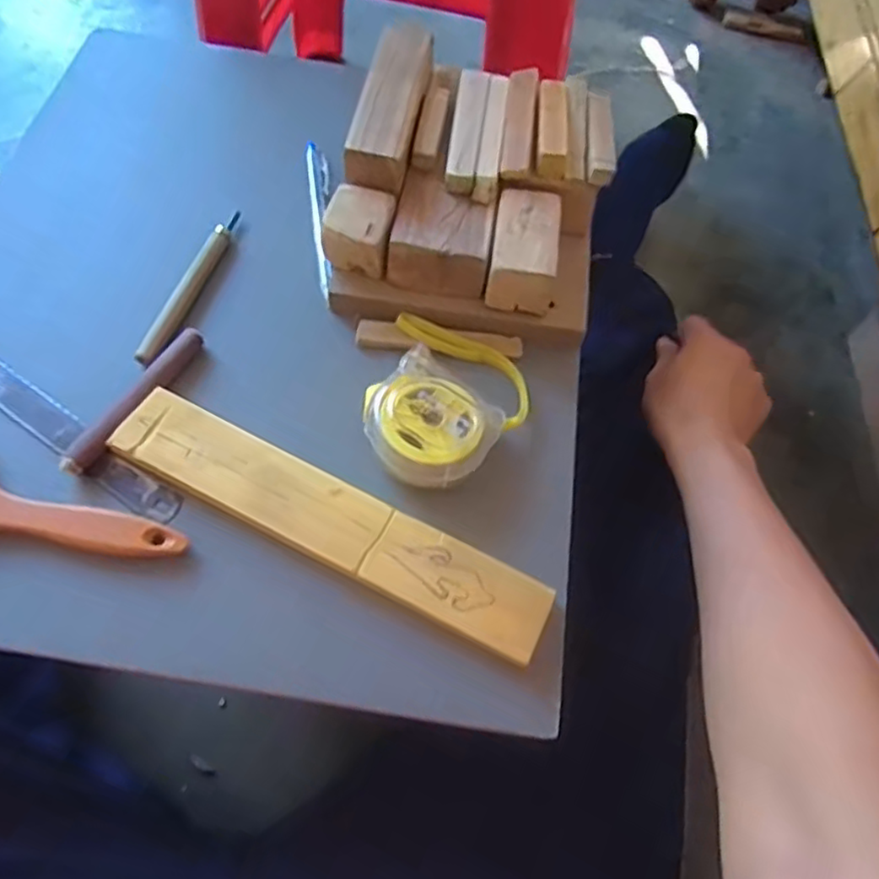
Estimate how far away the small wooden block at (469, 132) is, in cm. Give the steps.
Endpoints: (476, 70), (457, 194)
True span ≈ 7.8 cm
Span in the image = √((476 - 457)² + (194 - 70)²) = 125 px
Focal length ≈ 650 px
Distance = focal length · true span / span in the image = 650 · 7.8 / 125 = 40.6 cm
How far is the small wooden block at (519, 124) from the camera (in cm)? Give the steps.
Endpoints: (524, 70), (514, 179)
True span ≈ 6.8 cm
Span in the image = √((524 - 514)² + (179 - 70)²) = 109 px
Distance = focal length · true span / span in the image = 650 · 6.8 / 109 = 40.6 cm
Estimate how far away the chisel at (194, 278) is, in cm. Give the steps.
Endpoints: (239, 211), (141, 365)
True span ≈ 11.1 cm
Span in the image = √((239 - 141)² + (365 - 211)²) = 183 px
Distance = focal length · true span / span in the image = 650 · 11.1 / 183 = 39.4 cm
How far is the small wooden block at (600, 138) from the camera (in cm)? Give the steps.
Endpoints: (601, 94), (601, 186)
True span ≈ 5.7 cm
Span in the image = 186 - 94 = 92 px
Distance = focal length · true span / span in the image = 650 · 5.7 / 92 = 40.3 cm
